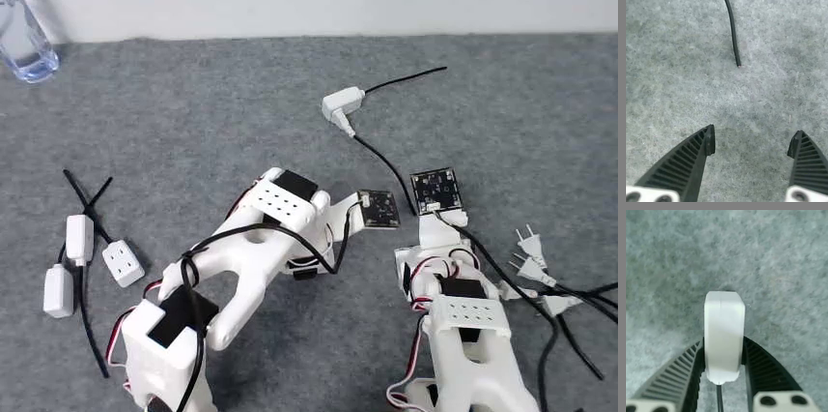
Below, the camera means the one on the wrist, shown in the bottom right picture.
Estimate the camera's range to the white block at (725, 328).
approx. 104 mm
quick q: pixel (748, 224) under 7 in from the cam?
yes
